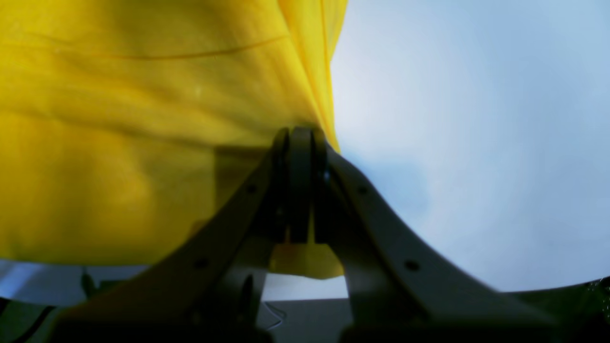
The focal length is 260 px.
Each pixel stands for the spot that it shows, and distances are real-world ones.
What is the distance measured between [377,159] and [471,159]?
51 millimetres

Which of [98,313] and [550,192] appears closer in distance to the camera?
[98,313]

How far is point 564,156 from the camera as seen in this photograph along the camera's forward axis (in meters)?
0.141

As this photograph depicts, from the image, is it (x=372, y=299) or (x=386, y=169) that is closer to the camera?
(x=372, y=299)

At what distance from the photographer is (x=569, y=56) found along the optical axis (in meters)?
0.123

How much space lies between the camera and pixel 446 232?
14.4cm

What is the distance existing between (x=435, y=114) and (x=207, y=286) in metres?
0.115

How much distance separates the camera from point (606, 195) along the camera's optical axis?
0.158 meters

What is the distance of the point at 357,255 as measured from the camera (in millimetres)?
73

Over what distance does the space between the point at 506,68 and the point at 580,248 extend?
14.2 cm

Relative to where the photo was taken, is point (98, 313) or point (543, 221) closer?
point (98, 313)

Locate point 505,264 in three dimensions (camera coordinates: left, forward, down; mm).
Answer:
(-123, 160, 57)

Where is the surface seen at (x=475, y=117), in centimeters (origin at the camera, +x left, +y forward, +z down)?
(-8.1, 12.4, -2.6)

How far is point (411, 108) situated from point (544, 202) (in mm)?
107

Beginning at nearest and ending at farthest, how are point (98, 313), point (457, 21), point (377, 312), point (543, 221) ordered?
point (98, 313) → point (377, 312) → point (457, 21) → point (543, 221)

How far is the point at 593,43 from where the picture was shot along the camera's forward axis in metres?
0.123

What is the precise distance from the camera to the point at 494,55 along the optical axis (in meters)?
0.115

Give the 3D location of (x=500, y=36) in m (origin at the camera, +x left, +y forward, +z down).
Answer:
(-0.085, 0.113, -0.059)

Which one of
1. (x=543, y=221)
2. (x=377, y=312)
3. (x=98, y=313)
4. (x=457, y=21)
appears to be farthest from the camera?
(x=543, y=221)

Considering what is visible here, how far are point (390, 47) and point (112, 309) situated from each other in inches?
4.63

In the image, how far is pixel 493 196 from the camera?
0.464 ft

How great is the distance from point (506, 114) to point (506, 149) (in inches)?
0.74

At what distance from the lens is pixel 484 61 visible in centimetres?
11.5
